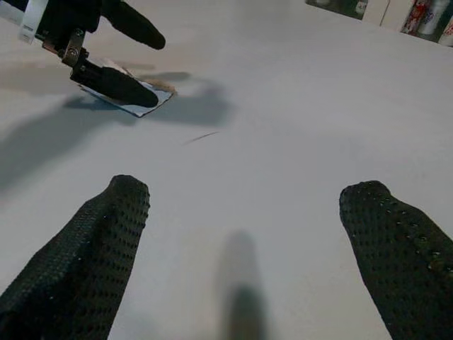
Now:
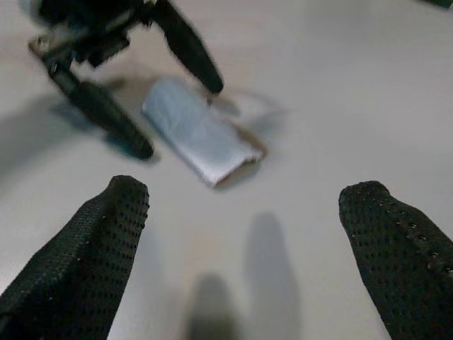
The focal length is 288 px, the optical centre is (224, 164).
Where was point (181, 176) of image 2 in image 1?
hidden
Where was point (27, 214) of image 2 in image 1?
out of view
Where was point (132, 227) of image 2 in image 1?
on the gripper
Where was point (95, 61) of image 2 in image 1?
moved
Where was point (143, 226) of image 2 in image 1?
on the gripper
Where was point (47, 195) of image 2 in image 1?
out of view
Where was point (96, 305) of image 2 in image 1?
on the gripper
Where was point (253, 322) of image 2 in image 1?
out of view
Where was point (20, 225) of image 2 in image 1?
out of view
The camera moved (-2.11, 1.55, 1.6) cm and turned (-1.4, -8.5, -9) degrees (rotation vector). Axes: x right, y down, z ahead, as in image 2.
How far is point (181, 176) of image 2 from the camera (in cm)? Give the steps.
In image 1: hidden, so can't triangulate
Depth by eye ≈ 17.8 cm
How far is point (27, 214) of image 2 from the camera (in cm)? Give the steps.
In image 1: out of view, so can't triangulate
Depth by eye ≈ 15.4 cm
